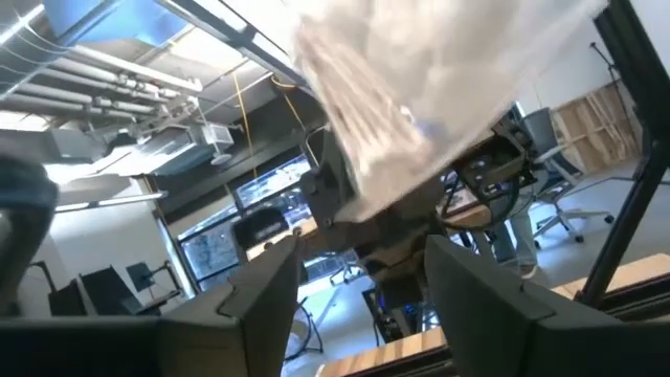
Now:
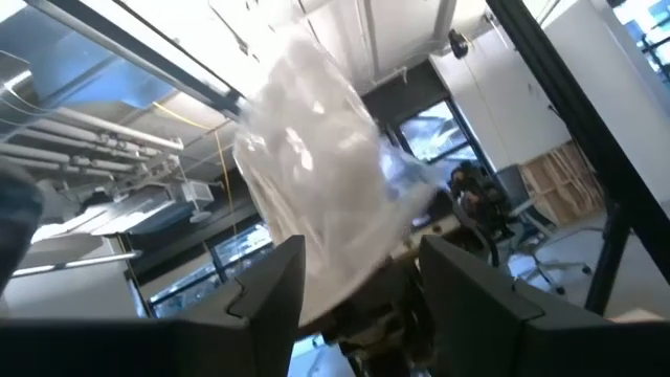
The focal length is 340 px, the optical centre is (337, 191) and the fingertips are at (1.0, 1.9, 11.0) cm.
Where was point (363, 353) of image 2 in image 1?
[387, 273]
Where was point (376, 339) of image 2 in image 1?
[401, 259]
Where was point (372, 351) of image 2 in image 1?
[394, 272]
